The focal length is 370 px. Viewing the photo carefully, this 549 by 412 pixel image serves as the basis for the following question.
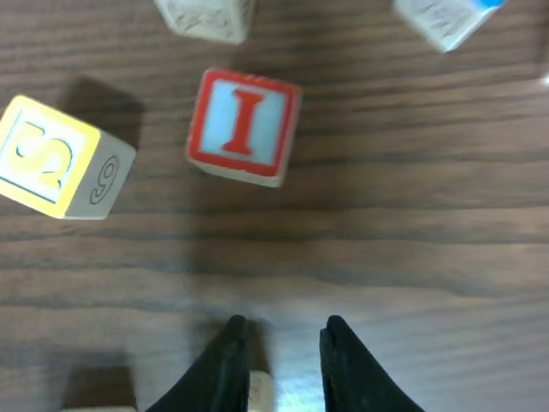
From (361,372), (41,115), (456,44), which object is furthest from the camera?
(456,44)

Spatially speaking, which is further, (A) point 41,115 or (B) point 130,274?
(B) point 130,274

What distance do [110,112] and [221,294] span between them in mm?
81

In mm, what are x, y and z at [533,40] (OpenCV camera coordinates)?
(104, -66, 145)

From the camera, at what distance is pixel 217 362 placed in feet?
0.242

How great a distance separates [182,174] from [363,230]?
0.236ft

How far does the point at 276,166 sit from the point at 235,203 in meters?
0.035

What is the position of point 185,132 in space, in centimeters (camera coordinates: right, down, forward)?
(-3.4, -2.8, 14.3)

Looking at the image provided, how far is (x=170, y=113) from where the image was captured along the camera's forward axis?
14.3 centimetres

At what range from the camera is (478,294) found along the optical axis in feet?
0.461

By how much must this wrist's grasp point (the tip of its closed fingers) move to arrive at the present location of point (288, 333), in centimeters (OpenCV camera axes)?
(0.4, 1.4, 4.5)

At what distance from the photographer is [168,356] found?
0.139 meters

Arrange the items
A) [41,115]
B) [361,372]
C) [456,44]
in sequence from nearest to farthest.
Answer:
[361,372] < [41,115] < [456,44]

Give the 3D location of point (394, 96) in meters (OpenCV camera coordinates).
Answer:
(0.047, -0.043, 0.144)

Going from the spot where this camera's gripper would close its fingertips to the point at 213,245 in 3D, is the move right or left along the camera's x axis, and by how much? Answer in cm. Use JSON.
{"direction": "left", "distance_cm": 2.4}

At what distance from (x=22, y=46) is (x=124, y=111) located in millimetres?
47

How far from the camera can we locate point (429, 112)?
0.144 metres

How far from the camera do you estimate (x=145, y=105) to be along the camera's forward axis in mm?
143

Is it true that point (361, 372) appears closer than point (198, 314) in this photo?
Yes

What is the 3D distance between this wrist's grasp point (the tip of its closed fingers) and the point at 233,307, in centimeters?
4.8

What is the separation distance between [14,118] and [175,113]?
2.03 inches

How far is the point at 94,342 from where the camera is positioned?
13.9cm

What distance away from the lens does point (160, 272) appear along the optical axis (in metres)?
0.140

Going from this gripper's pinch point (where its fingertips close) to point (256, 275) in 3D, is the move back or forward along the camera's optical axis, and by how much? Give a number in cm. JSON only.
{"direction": "forward", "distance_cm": 4.5}

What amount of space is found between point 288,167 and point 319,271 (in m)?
0.041

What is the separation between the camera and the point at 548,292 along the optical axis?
14.1cm
